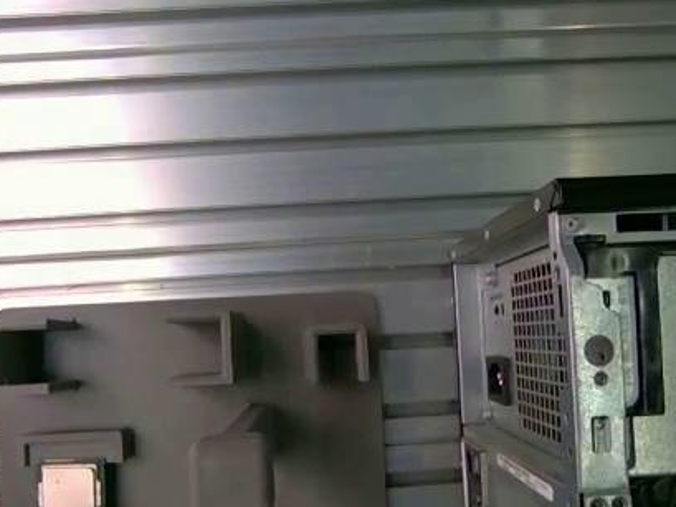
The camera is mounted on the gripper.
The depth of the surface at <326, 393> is 0.367 m.
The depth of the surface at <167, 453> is 0.359 m.
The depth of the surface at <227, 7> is 0.402 m.
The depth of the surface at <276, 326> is 0.372 m.
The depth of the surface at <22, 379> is 0.346 m.
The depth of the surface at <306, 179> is 0.390 m.
